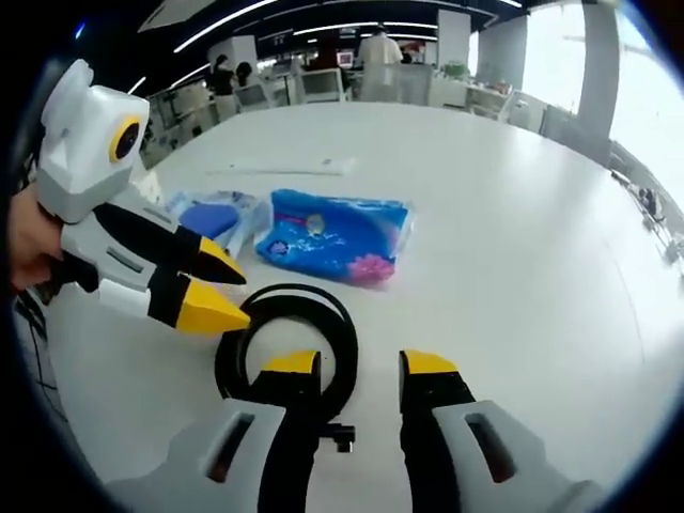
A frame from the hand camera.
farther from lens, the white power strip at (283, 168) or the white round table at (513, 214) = white power strip
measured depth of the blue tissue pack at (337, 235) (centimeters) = 20.6
